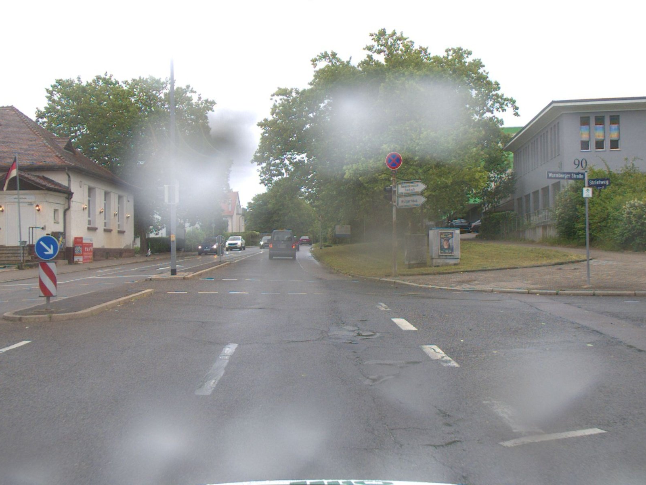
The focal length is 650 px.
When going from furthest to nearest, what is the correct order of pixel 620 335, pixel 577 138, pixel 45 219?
pixel 577 138 → pixel 45 219 → pixel 620 335

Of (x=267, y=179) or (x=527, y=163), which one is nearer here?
(x=267, y=179)

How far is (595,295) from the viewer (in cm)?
1659

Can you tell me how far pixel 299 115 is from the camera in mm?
42096

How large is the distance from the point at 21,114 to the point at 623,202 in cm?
3708

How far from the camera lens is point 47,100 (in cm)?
5270

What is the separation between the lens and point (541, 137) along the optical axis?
4723 cm

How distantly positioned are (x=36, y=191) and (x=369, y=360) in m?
31.0

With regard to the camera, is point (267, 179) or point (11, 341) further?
point (267, 179)

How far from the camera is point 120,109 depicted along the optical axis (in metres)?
50.4

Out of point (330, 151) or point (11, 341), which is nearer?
point (11, 341)

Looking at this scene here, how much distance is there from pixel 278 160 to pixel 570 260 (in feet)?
77.5

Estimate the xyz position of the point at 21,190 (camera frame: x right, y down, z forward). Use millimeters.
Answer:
(-16228, -2678, 34649)

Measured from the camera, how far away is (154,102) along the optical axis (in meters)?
55.0

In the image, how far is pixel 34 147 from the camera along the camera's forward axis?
39.4 m

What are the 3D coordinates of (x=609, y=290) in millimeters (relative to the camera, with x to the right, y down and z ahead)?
(7311, 1161, 16846)

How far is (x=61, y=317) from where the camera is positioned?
448 inches

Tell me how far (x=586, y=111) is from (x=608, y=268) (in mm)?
21673

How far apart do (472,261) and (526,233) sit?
19808mm

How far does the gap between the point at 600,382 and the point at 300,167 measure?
39.8m

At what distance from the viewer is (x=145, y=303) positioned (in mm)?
13799

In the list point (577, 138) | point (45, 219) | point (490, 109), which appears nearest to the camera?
point (45, 219)

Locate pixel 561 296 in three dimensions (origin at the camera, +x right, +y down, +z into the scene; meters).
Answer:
(5.94, 1.27, 16.39)
